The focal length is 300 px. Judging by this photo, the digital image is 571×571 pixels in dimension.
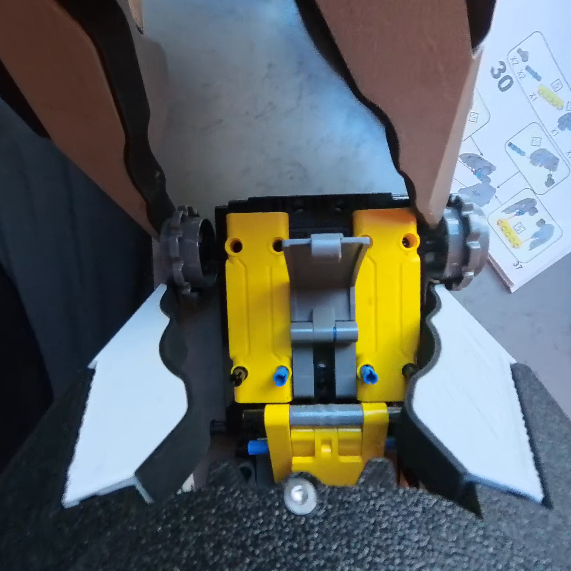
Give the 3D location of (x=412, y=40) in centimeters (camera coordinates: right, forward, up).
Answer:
(2.7, 6.5, 5.2)

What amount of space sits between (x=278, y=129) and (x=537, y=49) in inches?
4.85

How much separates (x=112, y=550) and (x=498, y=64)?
20.9cm

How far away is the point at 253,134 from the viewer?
0.153 metres

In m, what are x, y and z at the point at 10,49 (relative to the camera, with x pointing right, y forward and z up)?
(-0.062, 0.077, 0.054)

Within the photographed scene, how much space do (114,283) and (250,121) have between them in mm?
191

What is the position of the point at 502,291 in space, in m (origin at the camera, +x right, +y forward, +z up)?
(0.109, 0.141, -0.003)

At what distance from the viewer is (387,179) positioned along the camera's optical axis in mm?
147

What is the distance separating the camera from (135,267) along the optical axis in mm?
273

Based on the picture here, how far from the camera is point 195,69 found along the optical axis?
15.6 centimetres

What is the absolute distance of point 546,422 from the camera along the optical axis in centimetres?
6.3

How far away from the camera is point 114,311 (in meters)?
0.273

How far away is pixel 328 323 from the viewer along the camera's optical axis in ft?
0.339

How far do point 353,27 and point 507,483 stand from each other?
0.317ft

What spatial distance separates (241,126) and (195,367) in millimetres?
123

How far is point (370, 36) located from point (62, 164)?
273 millimetres

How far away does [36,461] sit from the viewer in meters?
0.061

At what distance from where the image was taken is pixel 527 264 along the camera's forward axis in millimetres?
139
